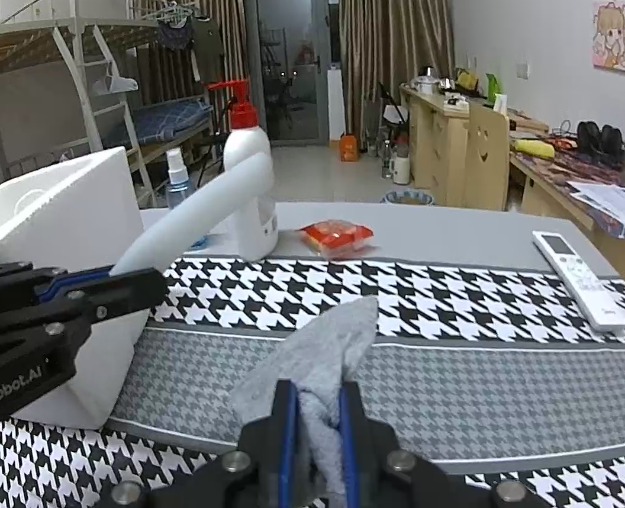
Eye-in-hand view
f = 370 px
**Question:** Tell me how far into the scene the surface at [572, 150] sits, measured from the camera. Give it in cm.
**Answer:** roughly 96.9 cm

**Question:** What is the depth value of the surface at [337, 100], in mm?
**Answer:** roughly 3611 mm

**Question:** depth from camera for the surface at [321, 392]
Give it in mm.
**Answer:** roughly 112 mm

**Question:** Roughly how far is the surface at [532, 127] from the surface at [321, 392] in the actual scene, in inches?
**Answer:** roughly 75.8 in

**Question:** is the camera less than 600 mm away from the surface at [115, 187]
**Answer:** yep

